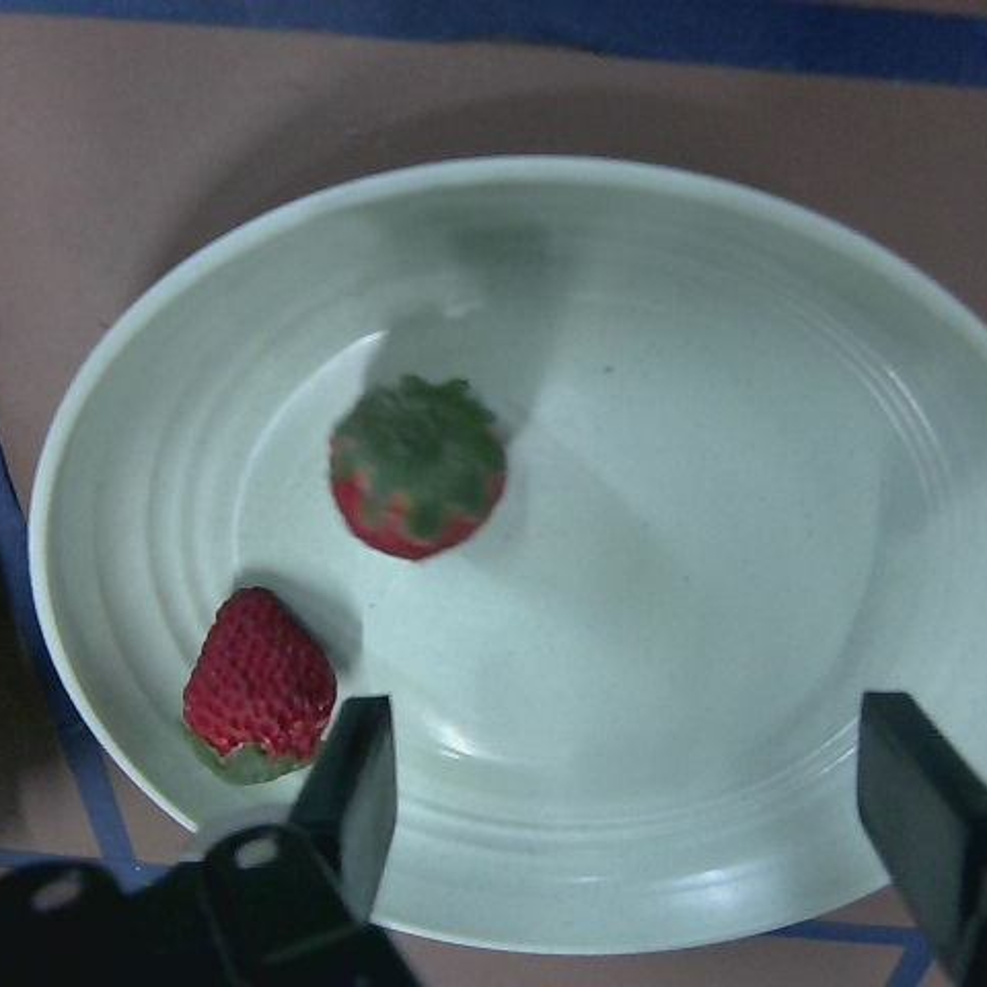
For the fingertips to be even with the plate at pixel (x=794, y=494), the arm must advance 0.029 metres.
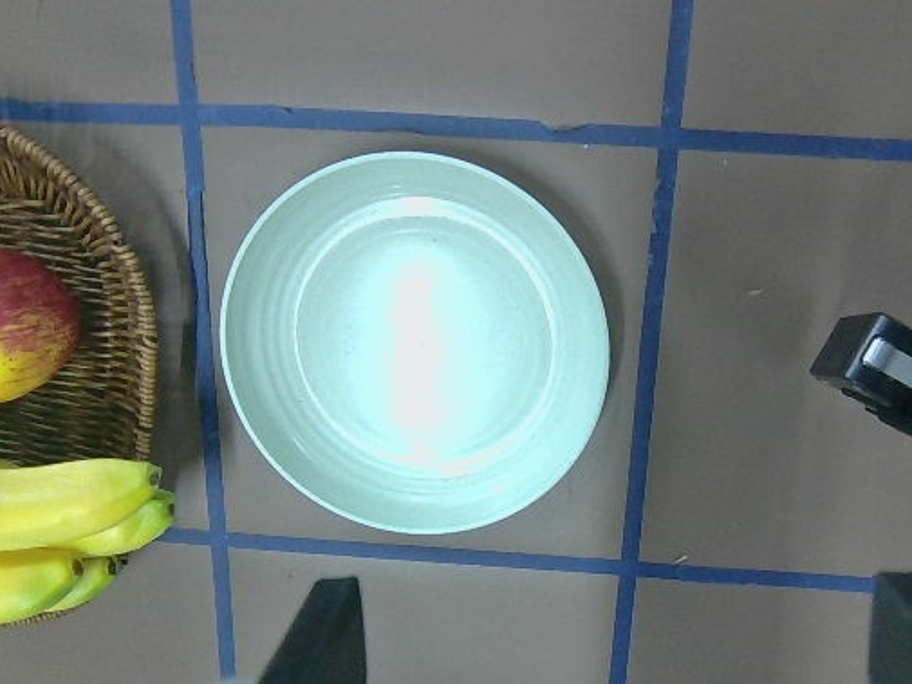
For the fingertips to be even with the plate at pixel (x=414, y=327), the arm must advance 0.285 metres.
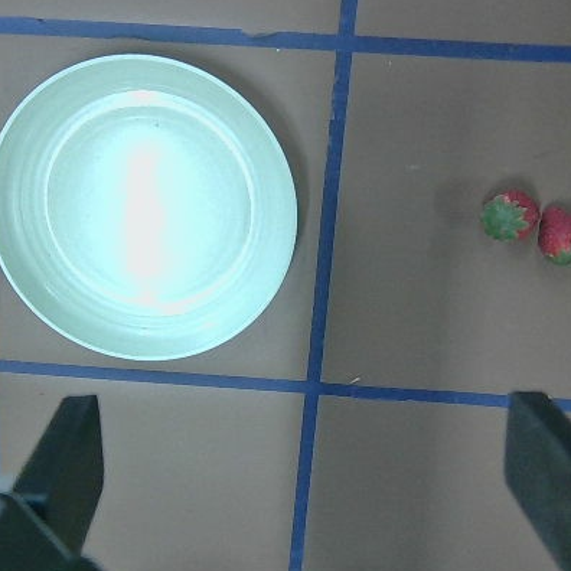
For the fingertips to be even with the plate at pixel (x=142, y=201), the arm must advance 0.284 metres.
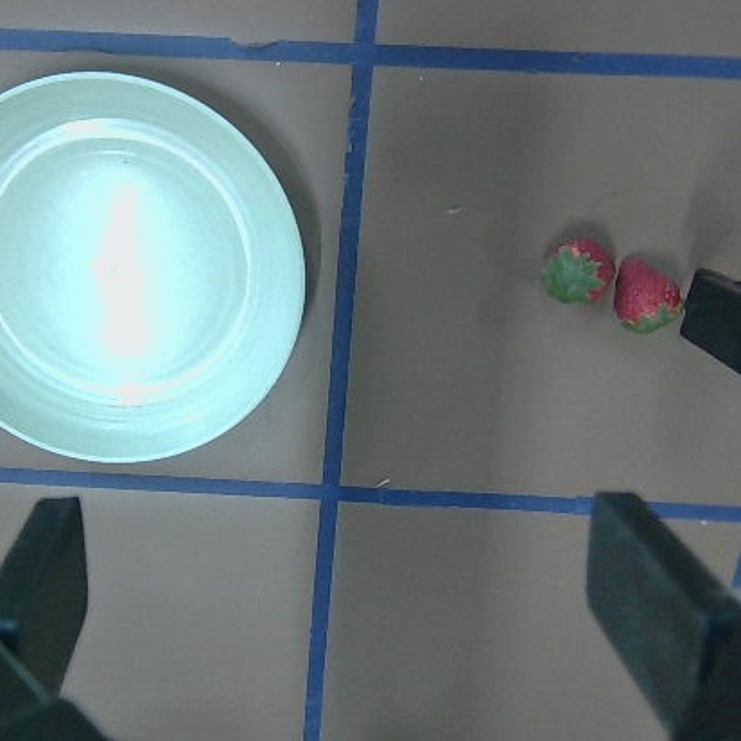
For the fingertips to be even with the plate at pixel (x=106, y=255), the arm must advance 0.272 metres.
